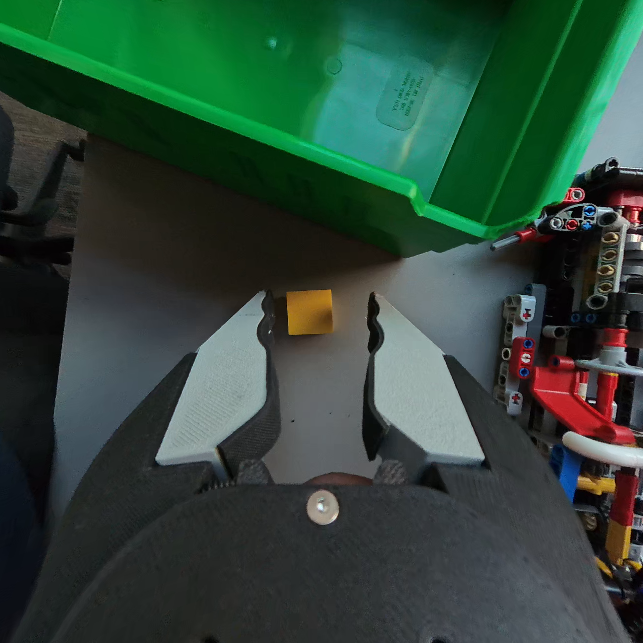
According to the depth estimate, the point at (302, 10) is 17 cm from the camera.
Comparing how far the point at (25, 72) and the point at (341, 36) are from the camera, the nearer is the point at (25, 72).
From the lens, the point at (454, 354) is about 17 cm away.
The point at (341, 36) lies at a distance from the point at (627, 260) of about 21 cm.
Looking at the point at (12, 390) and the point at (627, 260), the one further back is the point at (12, 390).
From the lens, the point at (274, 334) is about 18 cm away.
